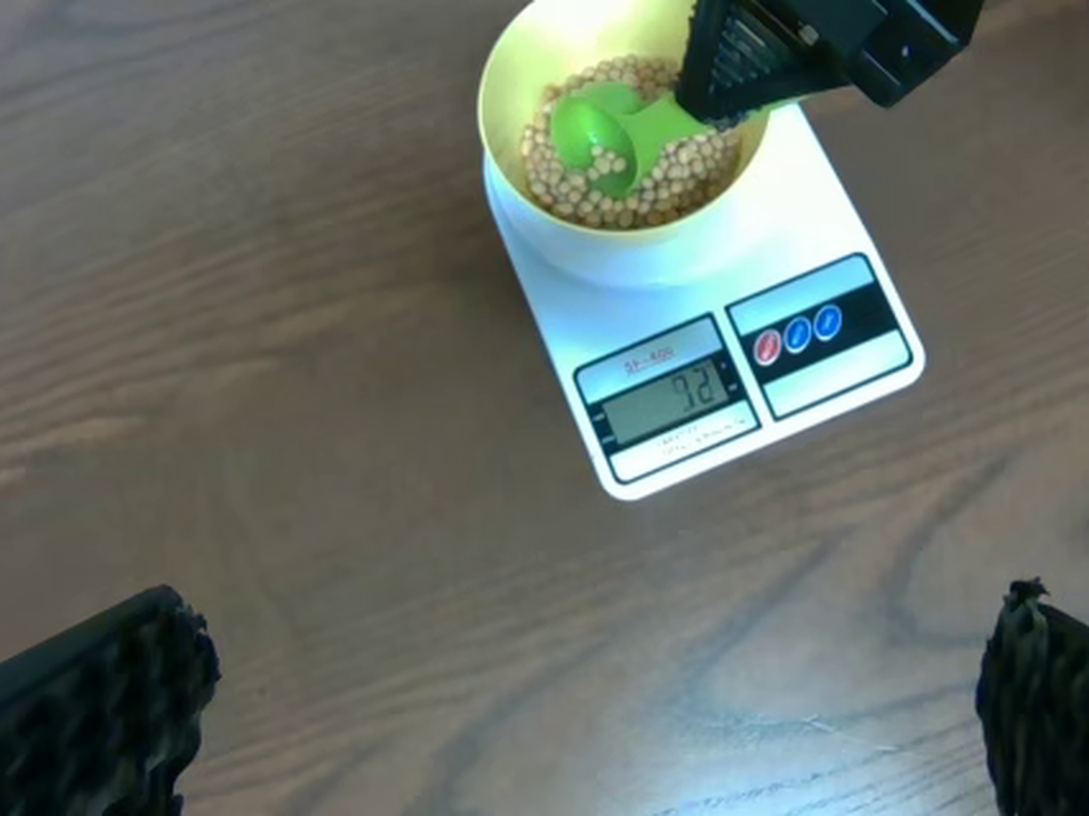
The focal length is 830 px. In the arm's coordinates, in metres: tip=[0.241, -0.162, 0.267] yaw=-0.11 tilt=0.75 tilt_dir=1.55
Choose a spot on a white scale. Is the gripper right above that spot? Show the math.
White scale: pixel (853, 371)
Going straight down, the gripper lands at: (650, 617)
Gap right in the image ≈ 0.089 m
Gap up in the image ≈ 0.103 m
Image right, in the arm's axes = (cos(yaw), sin(yaw)) = (cos(-0.11), sin(-0.11)) = (0.994, -0.110)
Image up, in the arm's axes = (-sin(yaw), cos(yaw)) = (0.110, 0.994)
Move = gap right × image right + gap up × image up = 0.089 × (0.994, -0.110) + 0.103 × (0.110, 0.994) = (0.100, 0.093) m
Target = tip + move = (0.241, -0.162) + (0.100, 0.093) = (0.341, -0.069) m
Length of the move = √(0.100² + 0.093²) = 0.137 m
Lined up (within 0.02 m)? 0.137 ≥ 0.02, so no
